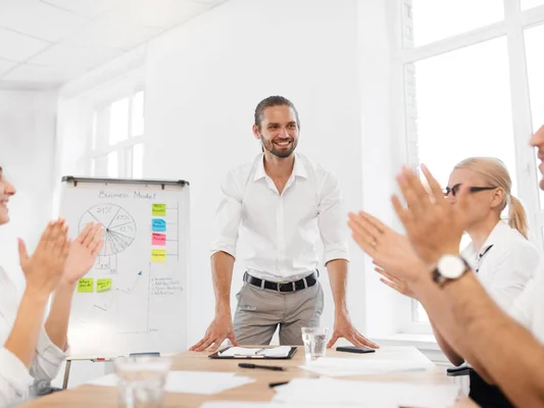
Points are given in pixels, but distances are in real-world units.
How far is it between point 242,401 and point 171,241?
6.53 feet

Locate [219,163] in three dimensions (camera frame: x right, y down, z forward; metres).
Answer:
(-0.38, -0.30, 3.78)

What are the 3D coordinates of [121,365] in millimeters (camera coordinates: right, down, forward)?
(-237, 256, 817)

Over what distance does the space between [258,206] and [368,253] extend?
1332 mm

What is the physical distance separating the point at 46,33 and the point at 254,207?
9.26 ft

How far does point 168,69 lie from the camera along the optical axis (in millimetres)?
4302

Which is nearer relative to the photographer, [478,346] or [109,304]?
[478,346]

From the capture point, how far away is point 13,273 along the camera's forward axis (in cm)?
532

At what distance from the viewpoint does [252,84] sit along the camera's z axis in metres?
3.61

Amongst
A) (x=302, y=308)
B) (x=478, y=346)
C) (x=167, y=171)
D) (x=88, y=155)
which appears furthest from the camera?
(x=88, y=155)

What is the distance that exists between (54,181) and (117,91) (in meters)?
1.18

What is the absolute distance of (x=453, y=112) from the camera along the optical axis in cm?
315

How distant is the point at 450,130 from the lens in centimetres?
316

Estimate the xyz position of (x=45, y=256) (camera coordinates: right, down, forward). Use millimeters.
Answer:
(-520, 121, 1192)

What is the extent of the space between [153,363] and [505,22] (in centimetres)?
285

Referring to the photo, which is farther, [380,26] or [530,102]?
[380,26]

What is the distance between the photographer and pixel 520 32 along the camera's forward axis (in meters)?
2.82

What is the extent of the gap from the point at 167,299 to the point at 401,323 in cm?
141

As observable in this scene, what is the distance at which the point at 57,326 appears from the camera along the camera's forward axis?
1445 mm

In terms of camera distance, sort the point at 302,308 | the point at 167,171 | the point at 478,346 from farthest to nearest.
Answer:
1. the point at 167,171
2. the point at 302,308
3. the point at 478,346

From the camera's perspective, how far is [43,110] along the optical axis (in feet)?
18.5

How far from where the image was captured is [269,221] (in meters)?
2.48

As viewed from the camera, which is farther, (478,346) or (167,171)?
(167,171)
